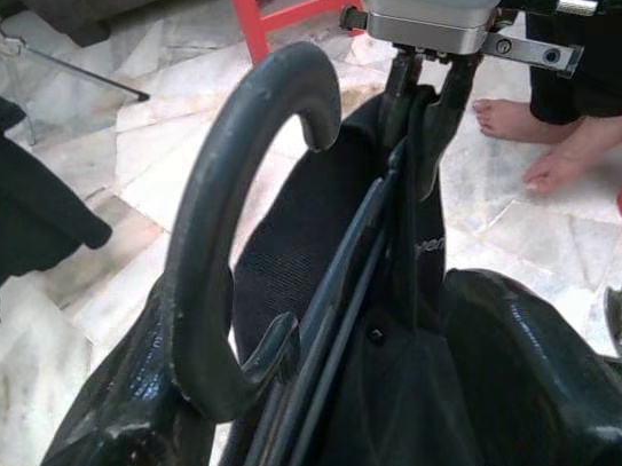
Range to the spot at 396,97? 21.2 cm
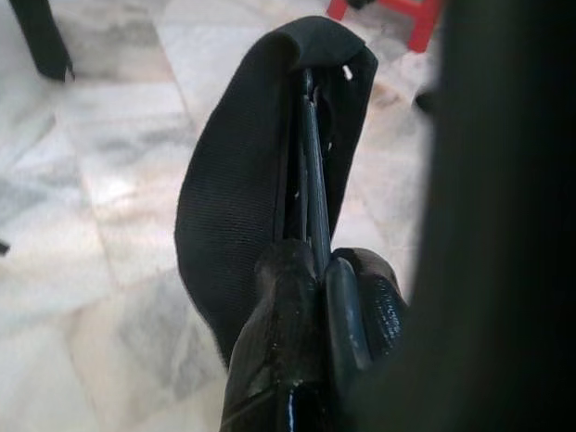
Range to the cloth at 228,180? 12.9 cm
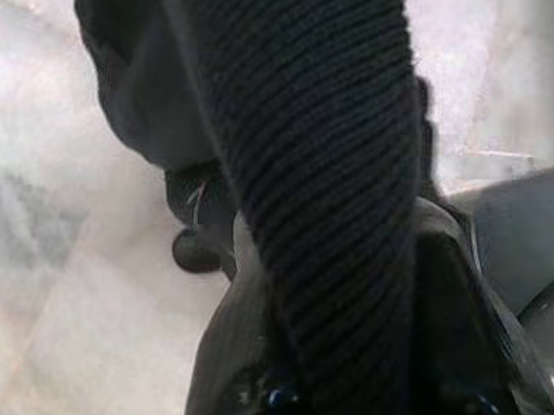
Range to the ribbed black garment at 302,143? 5.8 cm
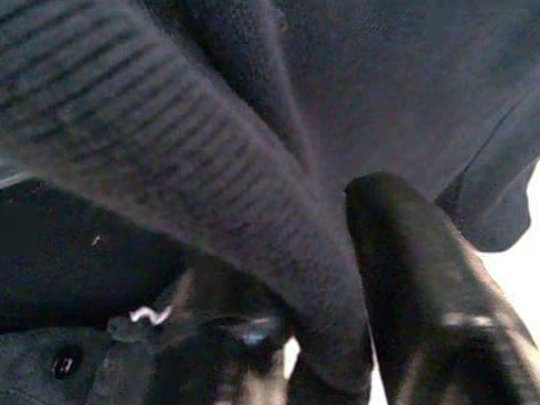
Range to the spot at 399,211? 7.2 cm
